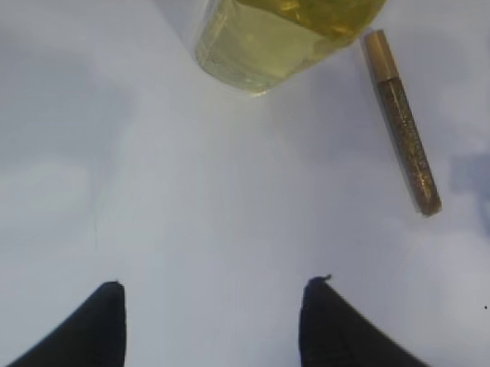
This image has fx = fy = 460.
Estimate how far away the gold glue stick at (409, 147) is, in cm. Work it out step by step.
Actual size ≈ 12.9 cm
Edge pixels: (372, 33), (431, 214)
Size in pixels = √((431 − 372)² + (214 − 33)²) = 190 px
Distance from the camera = focal length × actual size / size in pixels = 460 × 12.9 / 190 = 31.2 cm
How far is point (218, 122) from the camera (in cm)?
29.4
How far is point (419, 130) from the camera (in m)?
0.32
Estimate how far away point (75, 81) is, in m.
0.28
